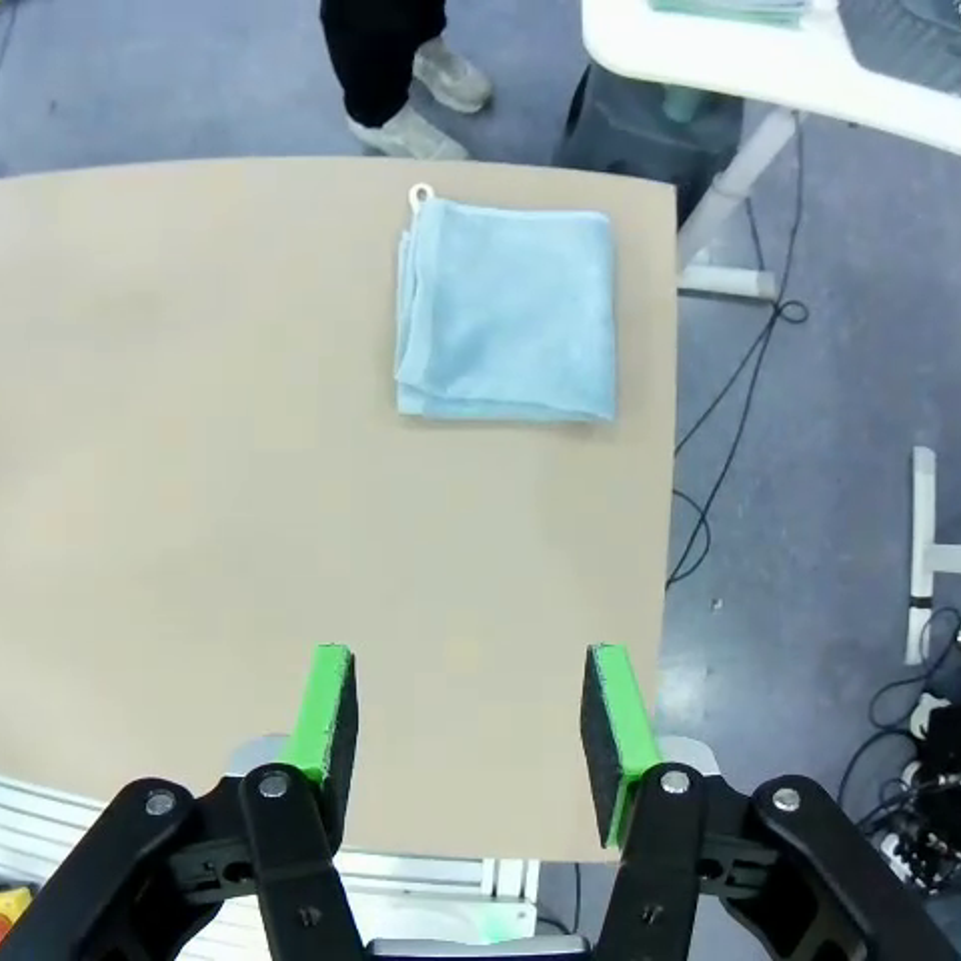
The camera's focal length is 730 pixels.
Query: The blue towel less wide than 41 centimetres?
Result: yes
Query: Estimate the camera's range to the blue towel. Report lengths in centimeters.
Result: 56.3 centimetres
